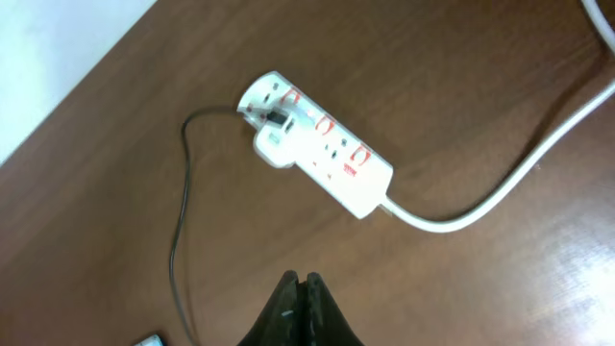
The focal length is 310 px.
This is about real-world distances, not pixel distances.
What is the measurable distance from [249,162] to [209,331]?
23.8 centimetres

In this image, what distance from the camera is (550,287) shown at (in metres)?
0.317

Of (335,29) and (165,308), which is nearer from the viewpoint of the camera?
(335,29)

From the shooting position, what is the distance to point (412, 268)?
355 millimetres

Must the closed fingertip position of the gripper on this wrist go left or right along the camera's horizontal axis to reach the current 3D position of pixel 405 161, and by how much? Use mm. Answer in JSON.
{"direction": "right", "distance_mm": 116}

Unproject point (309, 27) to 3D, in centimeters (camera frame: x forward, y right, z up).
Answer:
(39.6, 0.6, 18.5)

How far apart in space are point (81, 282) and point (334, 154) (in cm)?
45.9

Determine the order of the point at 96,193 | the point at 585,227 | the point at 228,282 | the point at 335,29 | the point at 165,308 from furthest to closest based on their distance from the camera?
the point at 96,193
the point at 165,308
the point at 228,282
the point at 335,29
the point at 585,227

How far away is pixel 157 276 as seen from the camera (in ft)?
1.485

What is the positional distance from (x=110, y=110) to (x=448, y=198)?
50.0 cm

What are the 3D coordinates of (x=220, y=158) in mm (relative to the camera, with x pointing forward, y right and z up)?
(428, -115, 20)

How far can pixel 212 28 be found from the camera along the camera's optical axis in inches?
17.15

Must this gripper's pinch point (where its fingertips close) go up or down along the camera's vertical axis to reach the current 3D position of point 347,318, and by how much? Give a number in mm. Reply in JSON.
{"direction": "down", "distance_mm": 141}

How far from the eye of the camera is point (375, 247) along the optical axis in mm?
367

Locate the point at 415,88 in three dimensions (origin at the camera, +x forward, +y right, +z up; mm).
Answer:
(359, 128, 96)

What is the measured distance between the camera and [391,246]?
1.188 ft

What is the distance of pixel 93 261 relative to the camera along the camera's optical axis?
1.598ft

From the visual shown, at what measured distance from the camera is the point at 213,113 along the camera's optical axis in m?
0.432

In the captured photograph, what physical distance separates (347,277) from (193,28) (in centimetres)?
40.0

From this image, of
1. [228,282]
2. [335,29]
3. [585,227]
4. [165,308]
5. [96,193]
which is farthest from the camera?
[96,193]

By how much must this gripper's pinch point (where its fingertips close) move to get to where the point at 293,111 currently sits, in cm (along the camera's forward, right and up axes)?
(25.4, -1.2, 10.3)

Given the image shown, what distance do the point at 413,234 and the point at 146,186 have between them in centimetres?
37.8

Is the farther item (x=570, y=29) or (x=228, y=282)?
(x=228, y=282)

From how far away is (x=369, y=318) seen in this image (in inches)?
14.44

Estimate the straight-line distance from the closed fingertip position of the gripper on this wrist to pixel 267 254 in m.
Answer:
0.322

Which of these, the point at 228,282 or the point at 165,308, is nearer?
the point at 228,282

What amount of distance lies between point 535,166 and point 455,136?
0.084 metres
